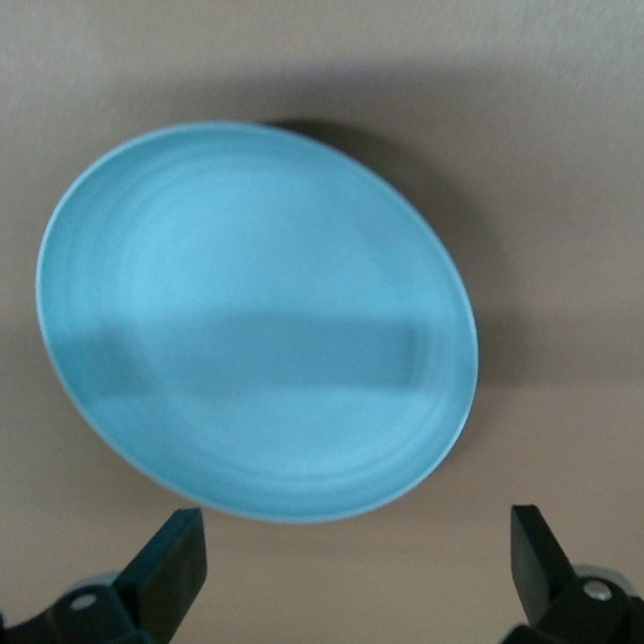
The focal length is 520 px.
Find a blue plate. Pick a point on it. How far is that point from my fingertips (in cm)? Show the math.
Where the fingertips would meet: at (359, 513), depth ~ 16.4 cm
Blue plate: at (258, 321), depth ~ 24.6 cm
Ahead = object depth - fingertip depth = 24.6 - 16.4 = 8.2 cm
Right of the fingertips ~ -5.3 cm
Down from the fingertips ~ -6.1 cm
Straight-line distance = sqrt(ahead**2 + right**2 + down**2) = sqrt(8.2**2 + (-5.3)**2 + (-6.1)**2) = 11.5 cm
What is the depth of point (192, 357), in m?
0.260
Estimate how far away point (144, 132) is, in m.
0.217
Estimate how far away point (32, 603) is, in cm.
37.9
